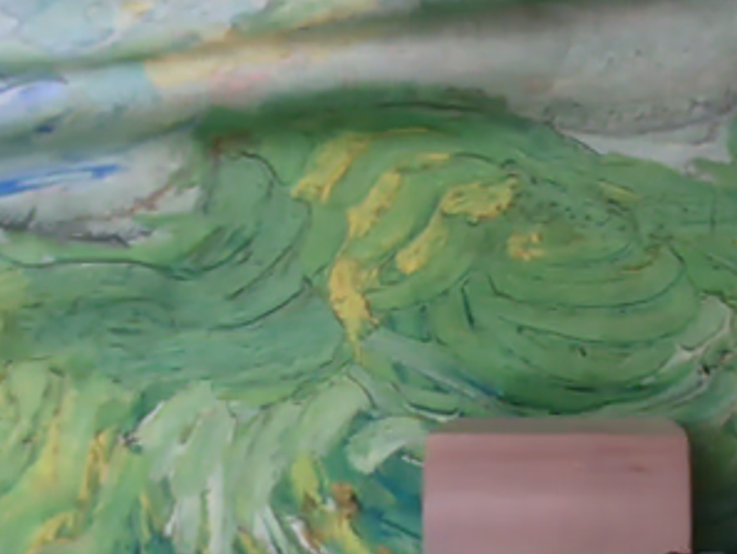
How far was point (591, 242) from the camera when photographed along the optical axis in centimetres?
30.6

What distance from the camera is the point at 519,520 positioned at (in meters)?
0.252

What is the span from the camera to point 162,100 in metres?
0.311

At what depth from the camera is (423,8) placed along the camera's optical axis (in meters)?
0.315

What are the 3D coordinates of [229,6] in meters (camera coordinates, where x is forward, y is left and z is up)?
(0.330, 0.039, 0.078)

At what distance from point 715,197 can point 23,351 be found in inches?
7.83

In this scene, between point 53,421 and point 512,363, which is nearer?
point 512,363

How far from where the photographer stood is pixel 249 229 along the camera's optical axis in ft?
1.067

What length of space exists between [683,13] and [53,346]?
7.80 inches

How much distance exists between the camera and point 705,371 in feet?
0.980

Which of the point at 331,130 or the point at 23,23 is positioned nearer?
the point at 331,130

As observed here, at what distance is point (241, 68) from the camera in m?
0.306

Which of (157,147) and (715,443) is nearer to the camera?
(715,443)

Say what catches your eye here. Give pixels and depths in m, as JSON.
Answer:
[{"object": "light tan block", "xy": [559, 515], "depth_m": 0.250}]

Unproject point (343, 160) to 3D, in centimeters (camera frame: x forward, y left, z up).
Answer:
(32.0, 0.7, 3.3)

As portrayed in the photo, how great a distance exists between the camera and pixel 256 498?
322 mm

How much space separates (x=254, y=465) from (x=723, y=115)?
163 mm

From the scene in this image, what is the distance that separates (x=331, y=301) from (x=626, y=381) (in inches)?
3.37
